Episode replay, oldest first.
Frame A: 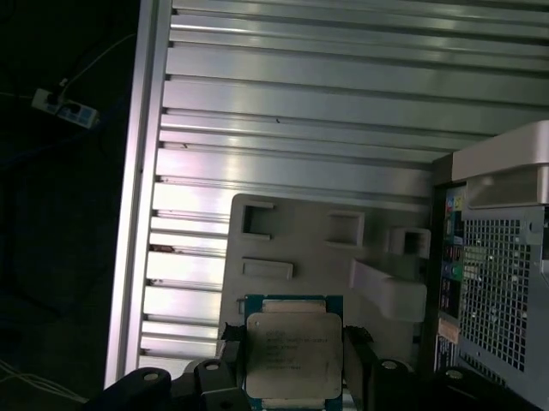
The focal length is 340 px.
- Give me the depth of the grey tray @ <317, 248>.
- Approx. 0.380 meters.
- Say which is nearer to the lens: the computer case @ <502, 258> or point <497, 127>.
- The computer case @ <502, 258>.
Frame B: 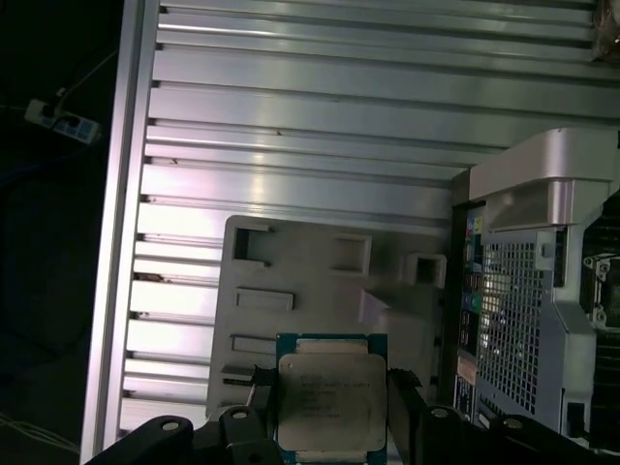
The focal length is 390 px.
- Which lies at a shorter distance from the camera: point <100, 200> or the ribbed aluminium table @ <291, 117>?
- The ribbed aluminium table @ <291, 117>.
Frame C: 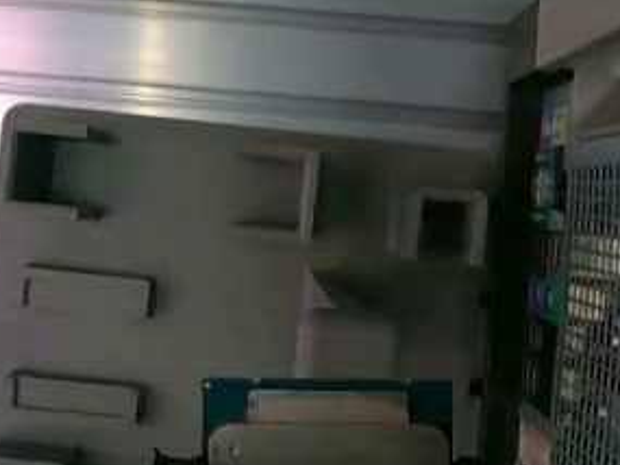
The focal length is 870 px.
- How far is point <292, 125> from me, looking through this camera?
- Approx. 0.387 meters.
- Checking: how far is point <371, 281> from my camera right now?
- Approx. 0.385 meters.
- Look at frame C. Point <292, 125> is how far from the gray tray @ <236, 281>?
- Approx. 0.074 meters.
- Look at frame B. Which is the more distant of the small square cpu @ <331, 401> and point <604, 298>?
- Point <604, 298>.
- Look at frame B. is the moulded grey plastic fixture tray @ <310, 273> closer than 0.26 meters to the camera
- No.
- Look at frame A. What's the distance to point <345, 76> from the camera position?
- Approx. 0.394 meters.
